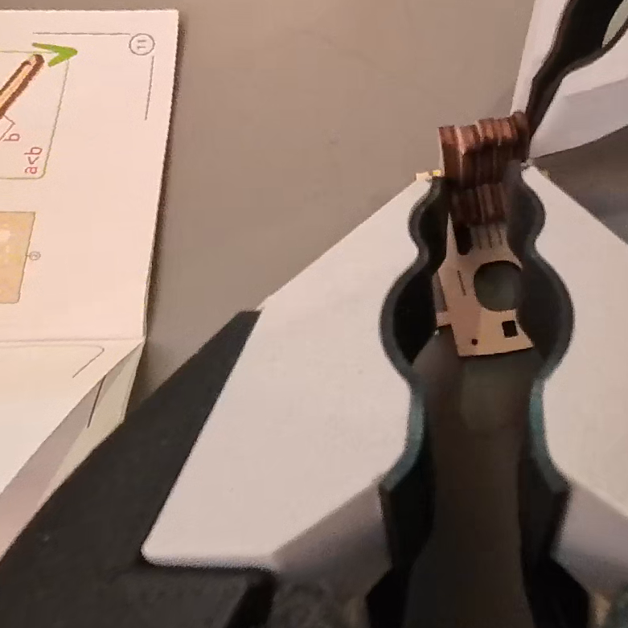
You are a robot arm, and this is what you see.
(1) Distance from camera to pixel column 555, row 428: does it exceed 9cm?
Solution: no
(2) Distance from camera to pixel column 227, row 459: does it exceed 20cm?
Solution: no
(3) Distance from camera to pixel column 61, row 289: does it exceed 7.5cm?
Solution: yes
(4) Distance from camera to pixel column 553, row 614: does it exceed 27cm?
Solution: no
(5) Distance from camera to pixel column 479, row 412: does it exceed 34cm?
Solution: no
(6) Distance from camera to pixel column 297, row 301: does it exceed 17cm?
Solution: no
